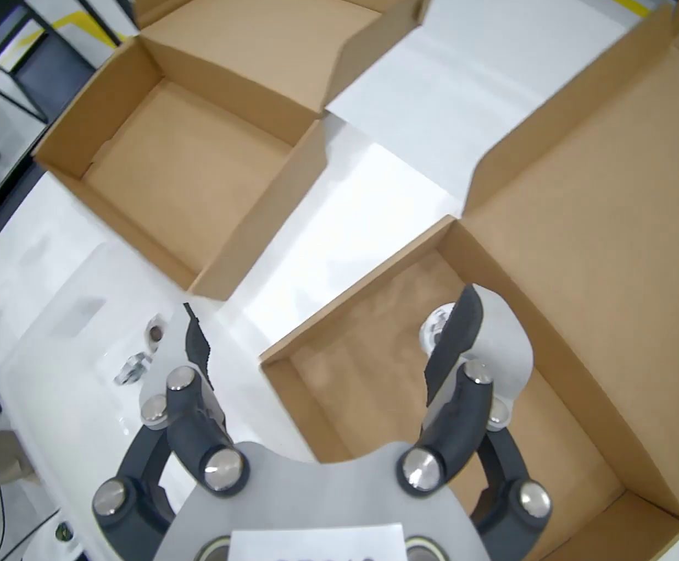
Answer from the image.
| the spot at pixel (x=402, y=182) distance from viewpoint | 12.0 inches |
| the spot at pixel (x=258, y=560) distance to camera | 1.8 inches |
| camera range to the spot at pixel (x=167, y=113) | 14.0 inches |
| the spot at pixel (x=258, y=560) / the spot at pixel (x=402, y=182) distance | 12.6 inches |
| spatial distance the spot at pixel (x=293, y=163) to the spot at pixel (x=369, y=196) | 3.9 inches |
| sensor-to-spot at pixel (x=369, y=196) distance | 12.1 inches |
